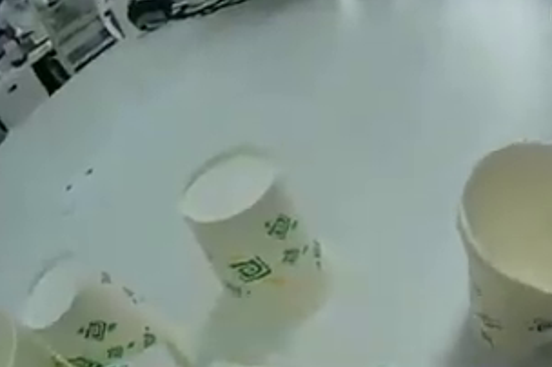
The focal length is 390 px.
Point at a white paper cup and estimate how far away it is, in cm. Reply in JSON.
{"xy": [260, 247], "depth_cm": 18.4}
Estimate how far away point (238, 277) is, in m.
0.195
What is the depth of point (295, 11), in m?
0.633
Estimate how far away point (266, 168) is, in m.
0.189
